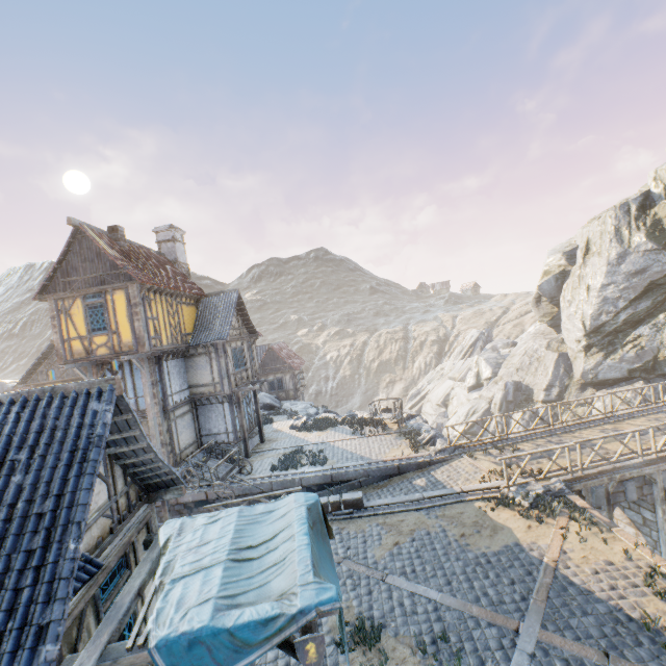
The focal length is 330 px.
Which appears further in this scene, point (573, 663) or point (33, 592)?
point (573, 663)

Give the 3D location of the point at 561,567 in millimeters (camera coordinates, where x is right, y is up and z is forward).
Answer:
(5691, -5847, 8297)

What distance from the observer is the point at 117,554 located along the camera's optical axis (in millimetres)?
5797

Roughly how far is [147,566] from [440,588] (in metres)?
6.75

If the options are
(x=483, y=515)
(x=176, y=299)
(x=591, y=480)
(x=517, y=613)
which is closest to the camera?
(x=517, y=613)

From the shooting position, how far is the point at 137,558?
21.2 feet

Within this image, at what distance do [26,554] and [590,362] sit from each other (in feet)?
113

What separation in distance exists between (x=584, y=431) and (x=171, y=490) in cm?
1776

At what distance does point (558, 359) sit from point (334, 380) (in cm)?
3857

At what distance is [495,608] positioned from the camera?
7.46 m

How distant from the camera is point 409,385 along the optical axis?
5734 centimetres

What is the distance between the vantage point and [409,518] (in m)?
11.3

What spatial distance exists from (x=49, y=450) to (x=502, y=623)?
9182mm

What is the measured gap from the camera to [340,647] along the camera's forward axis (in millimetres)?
6973

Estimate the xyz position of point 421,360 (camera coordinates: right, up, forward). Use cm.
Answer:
(1645, -510, 6156)

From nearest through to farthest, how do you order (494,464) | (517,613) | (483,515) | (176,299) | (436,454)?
(517,613) → (483,515) → (494,464) → (436,454) → (176,299)

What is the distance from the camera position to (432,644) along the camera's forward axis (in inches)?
270

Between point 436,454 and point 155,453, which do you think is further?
point 436,454

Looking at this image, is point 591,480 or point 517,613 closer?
point 517,613

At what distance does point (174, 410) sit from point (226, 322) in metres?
5.43

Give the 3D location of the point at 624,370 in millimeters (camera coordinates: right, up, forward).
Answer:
(22558, -2935, 25734)

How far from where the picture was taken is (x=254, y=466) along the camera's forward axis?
58.9 ft

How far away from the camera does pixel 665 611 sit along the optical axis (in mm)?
6820
